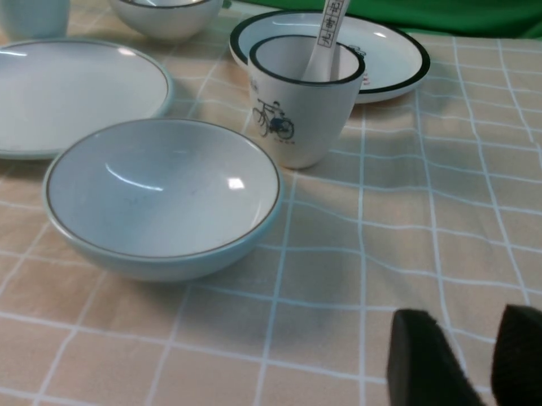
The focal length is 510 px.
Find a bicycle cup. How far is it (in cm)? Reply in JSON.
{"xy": [302, 109], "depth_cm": 32.6}
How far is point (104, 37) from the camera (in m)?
0.51
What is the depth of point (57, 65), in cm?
44.2
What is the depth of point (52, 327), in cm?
25.6
